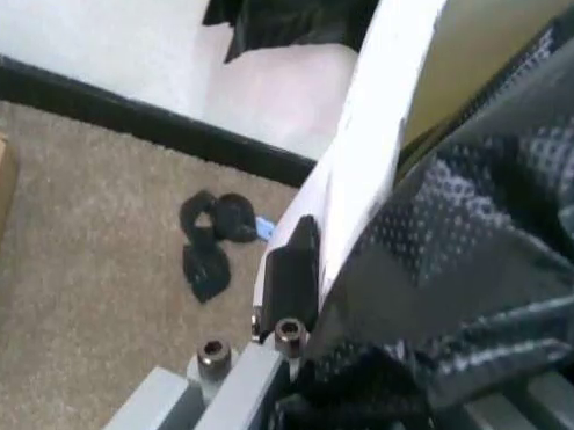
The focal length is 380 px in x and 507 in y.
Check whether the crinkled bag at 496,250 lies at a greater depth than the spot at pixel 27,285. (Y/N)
N
